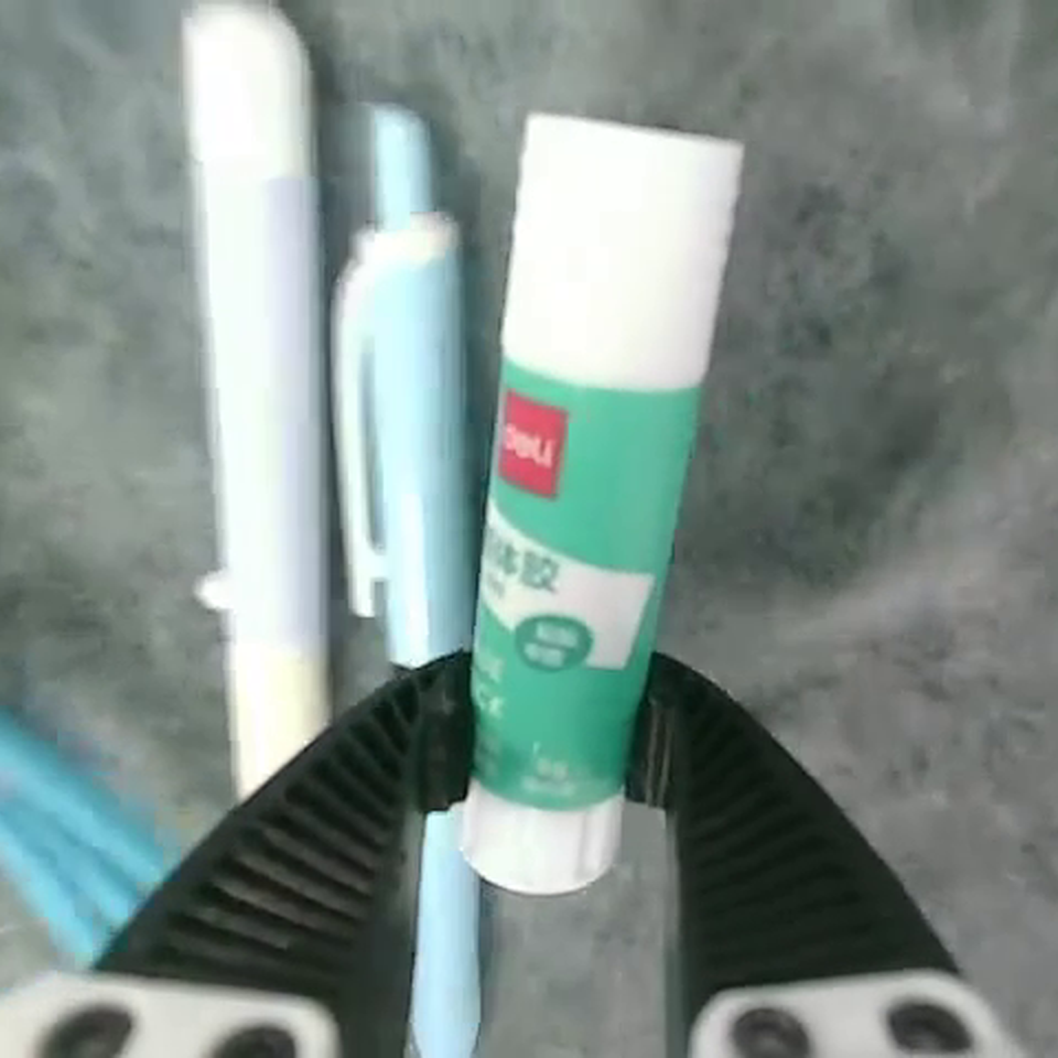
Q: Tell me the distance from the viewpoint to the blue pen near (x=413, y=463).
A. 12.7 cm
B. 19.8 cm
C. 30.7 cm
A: A. 12.7 cm
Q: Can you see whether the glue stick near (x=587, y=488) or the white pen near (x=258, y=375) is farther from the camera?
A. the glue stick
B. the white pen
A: B. the white pen
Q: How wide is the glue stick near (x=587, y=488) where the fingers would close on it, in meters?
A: 0.021 m
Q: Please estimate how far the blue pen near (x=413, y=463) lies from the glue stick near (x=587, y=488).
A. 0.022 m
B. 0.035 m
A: B. 0.035 m
